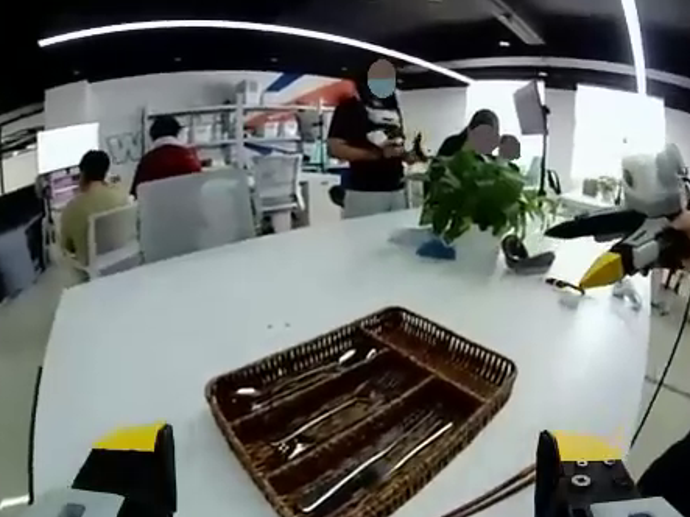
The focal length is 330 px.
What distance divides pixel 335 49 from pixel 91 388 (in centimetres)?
526.3

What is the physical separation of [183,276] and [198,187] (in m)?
0.490

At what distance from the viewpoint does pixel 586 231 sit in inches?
12.07

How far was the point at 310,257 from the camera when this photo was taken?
0.942 meters

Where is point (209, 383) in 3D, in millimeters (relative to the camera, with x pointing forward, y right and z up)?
(373, -175, -158)

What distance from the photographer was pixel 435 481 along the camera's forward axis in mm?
282

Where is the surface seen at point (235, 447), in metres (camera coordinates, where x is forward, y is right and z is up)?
(0.296, -0.119, -0.201)

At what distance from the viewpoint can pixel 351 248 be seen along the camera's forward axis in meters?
1.027

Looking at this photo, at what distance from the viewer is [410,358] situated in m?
0.435

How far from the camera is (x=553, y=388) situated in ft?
1.318

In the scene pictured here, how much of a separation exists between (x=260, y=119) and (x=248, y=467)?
15.342ft

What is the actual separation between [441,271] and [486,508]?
2.164 feet

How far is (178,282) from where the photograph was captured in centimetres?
77.1

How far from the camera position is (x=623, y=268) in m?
0.215

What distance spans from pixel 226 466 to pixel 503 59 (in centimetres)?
563.8

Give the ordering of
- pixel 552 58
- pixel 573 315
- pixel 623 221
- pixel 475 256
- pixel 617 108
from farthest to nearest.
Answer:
1. pixel 552 58
2. pixel 617 108
3. pixel 475 256
4. pixel 573 315
5. pixel 623 221

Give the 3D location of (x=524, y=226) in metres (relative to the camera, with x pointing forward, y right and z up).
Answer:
(0.781, 0.476, 0.088)

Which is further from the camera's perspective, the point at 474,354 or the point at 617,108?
the point at 617,108

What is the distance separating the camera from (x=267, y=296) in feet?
2.336

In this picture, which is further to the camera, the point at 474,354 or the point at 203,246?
the point at 203,246

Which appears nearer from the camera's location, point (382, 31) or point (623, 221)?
point (623, 221)

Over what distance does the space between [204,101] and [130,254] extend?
3.225 metres

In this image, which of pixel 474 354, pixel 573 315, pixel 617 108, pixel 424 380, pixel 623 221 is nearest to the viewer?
pixel 623 221
